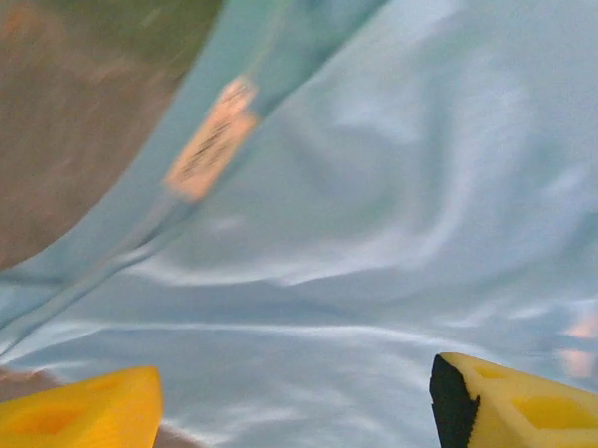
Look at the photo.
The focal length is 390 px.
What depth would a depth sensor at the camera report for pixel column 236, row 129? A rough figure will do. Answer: Roughly 16 cm.
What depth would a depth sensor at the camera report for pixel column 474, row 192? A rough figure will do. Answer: Roughly 18 cm.
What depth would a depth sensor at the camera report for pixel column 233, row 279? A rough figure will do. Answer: Roughly 16 cm.
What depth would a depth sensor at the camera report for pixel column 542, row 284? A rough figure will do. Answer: Roughly 19 cm.
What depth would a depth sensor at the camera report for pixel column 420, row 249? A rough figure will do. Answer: Roughly 18 cm.
